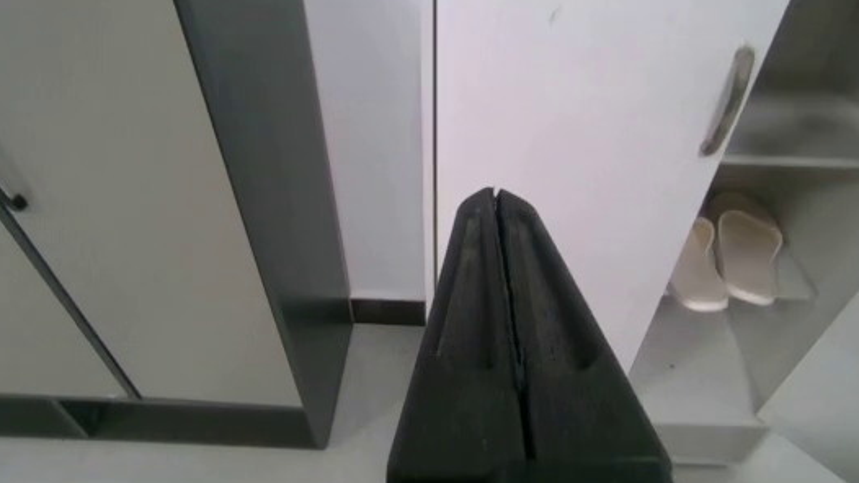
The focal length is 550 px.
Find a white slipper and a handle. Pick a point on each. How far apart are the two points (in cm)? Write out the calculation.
White slipper: at (750, 242), depth: about 73.4 cm
Handle: at (742, 66), depth: about 38.6 cm
Difference across the image: about 23.9 cm
Depth difference = 73.4 - 38.6 = 34.8 cm
Distance = sqrt(difference across the image^2 + depth difference^2) = sqrt(23.9^2 + 34.8^2) = 42.2 cm
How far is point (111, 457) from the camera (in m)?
0.889
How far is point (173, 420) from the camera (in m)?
0.897
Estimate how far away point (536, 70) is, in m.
0.399
